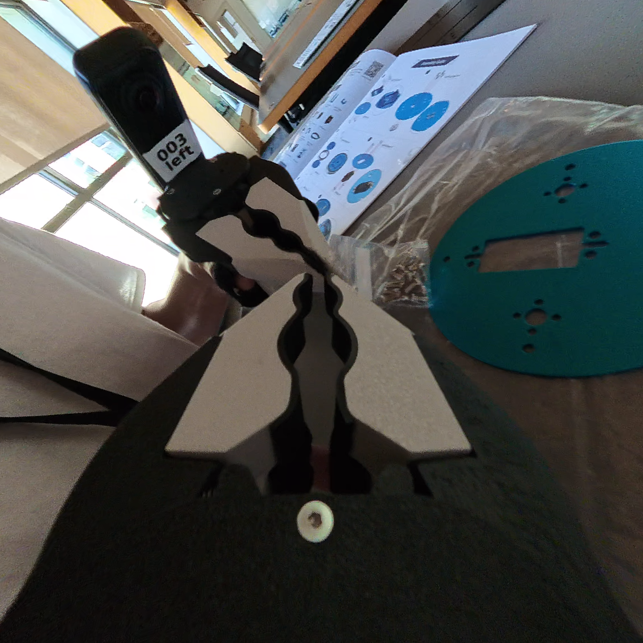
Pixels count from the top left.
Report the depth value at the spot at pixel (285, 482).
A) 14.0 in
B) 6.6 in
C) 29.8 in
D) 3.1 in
B
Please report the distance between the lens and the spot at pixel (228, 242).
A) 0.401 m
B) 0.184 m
B
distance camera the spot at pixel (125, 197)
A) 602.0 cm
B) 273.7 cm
B
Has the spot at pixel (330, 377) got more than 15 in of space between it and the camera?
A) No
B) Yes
A
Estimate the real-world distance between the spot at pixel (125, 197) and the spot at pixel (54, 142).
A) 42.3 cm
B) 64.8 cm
B
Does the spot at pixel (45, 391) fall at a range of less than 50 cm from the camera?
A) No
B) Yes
B
